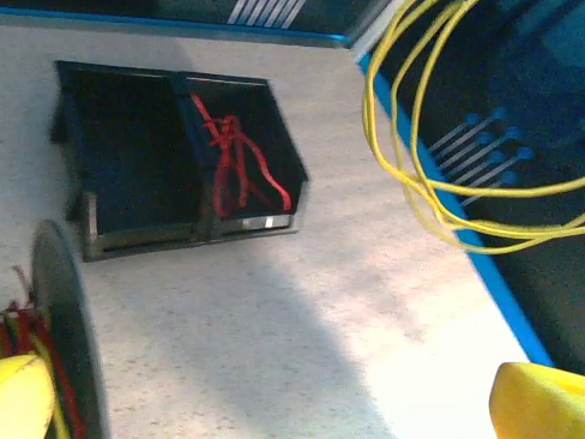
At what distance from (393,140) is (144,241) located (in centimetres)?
49.4

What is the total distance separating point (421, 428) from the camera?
54.0cm

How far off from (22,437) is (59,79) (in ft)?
1.293

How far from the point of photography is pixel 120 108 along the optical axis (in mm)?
489

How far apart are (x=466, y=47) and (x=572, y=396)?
0.780 meters

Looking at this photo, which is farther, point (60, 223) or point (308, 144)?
point (308, 144)

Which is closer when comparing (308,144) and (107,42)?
(107,42)

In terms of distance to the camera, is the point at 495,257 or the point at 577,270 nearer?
the point at 577,270

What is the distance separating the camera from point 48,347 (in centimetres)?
24.1

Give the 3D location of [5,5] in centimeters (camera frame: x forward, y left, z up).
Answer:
(51.2, 33.3, 24.8)

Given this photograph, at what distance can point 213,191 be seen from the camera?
0.436m

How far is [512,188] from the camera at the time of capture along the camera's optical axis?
2.446ft

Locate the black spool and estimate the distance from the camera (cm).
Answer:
(62, 341), 23.8 cm

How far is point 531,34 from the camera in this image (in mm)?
684

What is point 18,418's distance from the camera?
81 mm

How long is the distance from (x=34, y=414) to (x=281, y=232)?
17.37 inches

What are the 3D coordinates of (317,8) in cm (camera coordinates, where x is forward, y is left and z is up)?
(77.7, -4.0, 35.2)

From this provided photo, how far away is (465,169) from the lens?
0.796 metres
